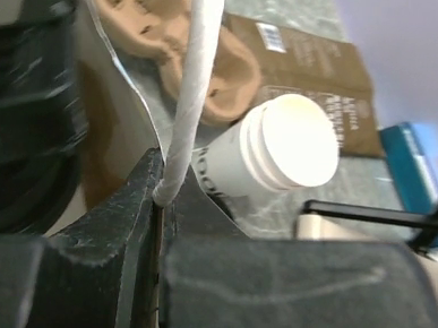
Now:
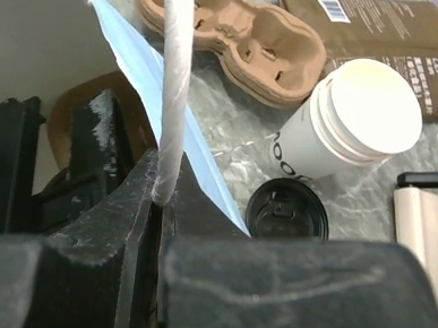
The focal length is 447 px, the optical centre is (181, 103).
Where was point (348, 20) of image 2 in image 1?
[282, 50]
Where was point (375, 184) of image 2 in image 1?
[283, 208]
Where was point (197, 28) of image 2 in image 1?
[145, 35]
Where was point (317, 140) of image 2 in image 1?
[242, 164]
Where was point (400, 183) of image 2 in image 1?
[305, 209]
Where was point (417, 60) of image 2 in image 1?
[336, 98]
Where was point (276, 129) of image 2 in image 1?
[203, 144]
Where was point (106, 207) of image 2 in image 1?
on the gripper
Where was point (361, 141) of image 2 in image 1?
[283, 172]
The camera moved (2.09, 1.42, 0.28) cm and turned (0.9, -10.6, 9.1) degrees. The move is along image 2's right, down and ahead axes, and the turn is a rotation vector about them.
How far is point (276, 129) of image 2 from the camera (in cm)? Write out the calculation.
Match in image 1: (203, 144)
Lens distortion: small
Corrected for the turn = (203, 144) rotated by (-0.9, 10.6, -9.1) degrees = (294, 142)
Disparity in x = 294 - 276 = 18 px
Pixels from centre = 294 - 181 = 113 px
Depth = (focal length · move right - pixels from centre · move ahead) / disparity = (447 · 2.09 - 113 · 0.28) / 18 = (934.23 - 31.64) / 18 = 902.59 / 18 = 50.1 cm
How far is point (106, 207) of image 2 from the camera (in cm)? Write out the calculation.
Match in image 1: it moves with the camera, so can't triangulate
Depth ≈ 9.4 cm
